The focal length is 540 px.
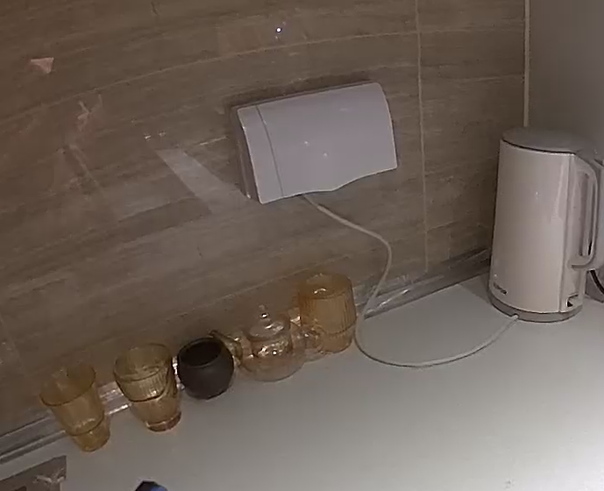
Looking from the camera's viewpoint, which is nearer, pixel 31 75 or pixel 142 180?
pixel 31 75

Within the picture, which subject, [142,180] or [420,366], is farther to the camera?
[420,366]

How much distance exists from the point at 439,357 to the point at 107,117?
502mm

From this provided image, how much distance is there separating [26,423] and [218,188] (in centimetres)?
39.7

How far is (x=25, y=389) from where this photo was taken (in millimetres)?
614

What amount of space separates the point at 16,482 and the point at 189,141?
460mm

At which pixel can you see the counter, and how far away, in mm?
(403, 480), 498 mm

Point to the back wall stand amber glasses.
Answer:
(145, 386)

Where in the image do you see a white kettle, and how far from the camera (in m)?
[545,236], 0.663 m

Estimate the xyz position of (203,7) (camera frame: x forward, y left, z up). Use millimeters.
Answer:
(563, 117, 270)

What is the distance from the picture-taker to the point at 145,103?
1.887ft

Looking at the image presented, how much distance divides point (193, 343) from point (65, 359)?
0.172 m

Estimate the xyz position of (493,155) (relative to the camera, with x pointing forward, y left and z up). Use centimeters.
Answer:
(80.9, -29.5, 14.9)

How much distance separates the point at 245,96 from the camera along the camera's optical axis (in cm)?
62.2

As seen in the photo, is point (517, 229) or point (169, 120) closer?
point (169, 120)

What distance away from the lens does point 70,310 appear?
24.19 inches

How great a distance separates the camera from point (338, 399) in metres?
0.628

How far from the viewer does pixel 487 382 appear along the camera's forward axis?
2.013ft

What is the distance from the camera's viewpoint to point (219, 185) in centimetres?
64.8

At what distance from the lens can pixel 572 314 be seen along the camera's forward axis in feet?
2.314
